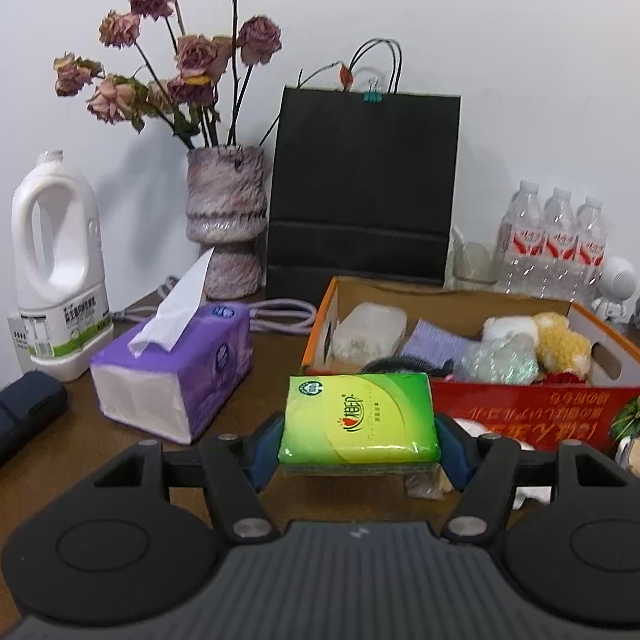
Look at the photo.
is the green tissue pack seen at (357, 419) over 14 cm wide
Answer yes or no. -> No.
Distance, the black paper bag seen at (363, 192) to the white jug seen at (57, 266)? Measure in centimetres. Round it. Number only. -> 39
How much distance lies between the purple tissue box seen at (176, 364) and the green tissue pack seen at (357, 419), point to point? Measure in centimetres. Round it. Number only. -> 16
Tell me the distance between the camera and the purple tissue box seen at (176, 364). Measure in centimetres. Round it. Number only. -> 23
